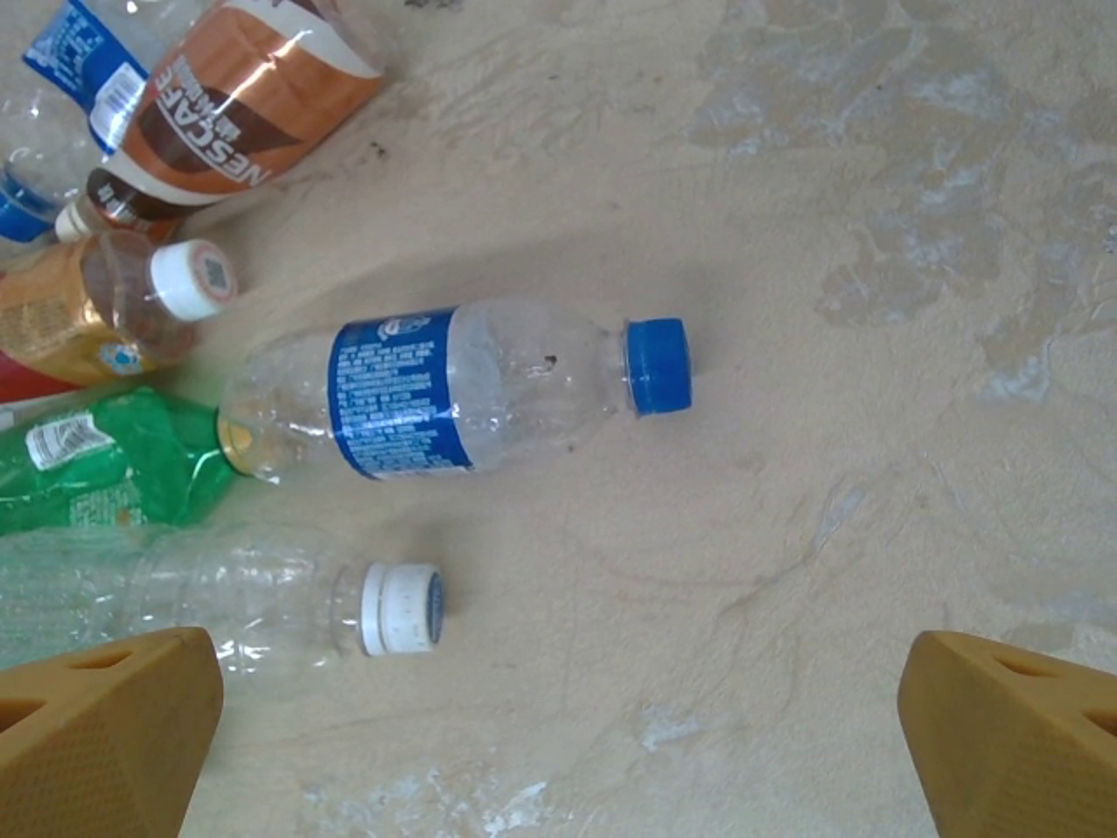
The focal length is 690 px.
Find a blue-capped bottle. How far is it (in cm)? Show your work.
Pixel: (486, 384)
Edge pixels: (440, 311), (466, 470)
Apparent span = sqrt((466 - 440)^2 + (470 - 311)^2) = 161 px
True span: about 5.1 cm
Distance = focal length * true span / apparent span = 690 * 5.1 / 161 = 21.9 cm
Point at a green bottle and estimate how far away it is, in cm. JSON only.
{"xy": [133, 458], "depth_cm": 27.1}
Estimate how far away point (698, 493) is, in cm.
23.9
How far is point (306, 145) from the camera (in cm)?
28.3
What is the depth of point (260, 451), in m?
0.24
